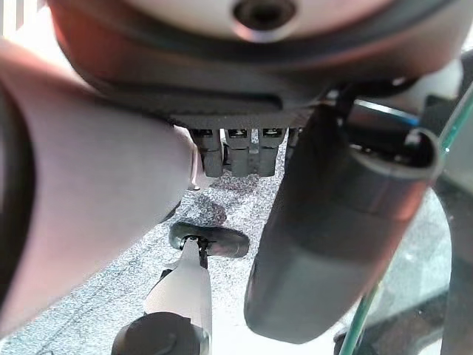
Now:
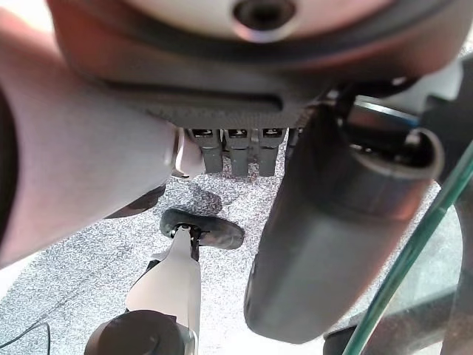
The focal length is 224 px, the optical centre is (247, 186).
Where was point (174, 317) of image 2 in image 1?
[189, 319]
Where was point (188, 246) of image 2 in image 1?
[196, 256]
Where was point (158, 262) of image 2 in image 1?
[170, 270]
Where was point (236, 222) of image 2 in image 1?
[241, 231]
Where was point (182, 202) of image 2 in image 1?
[188, 215]
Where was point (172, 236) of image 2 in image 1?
[181, 248]
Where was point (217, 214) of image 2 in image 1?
[222, 225]
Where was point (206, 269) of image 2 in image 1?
[215, 279]
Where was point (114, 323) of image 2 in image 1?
[135, 324]
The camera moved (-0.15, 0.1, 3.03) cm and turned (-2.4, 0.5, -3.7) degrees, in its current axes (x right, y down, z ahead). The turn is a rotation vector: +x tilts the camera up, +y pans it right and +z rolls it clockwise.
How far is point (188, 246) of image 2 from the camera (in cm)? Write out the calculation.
In image 1: (196, 256)
Lens distortion: small
With the camera's turn undone = (196, 256) rotated by (2.4, -0.5, 3.7) degrees = (190, 243)
Parallax in y = 243 − 246 = -3 px, too small to triangulate
Depth by eye ≈ 43.1 cm
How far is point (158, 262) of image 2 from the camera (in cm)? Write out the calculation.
In image 1: (170, 270)
Lens distortion: small
With the camera's turn undone = (170, 270) rotated by (2.4, -0.5, 3.7) degrees = (164, 255)
Parallax in y = 255 − 262 = -7 px, too small to triangulate
Depth by eye ≈ 34.9 cm
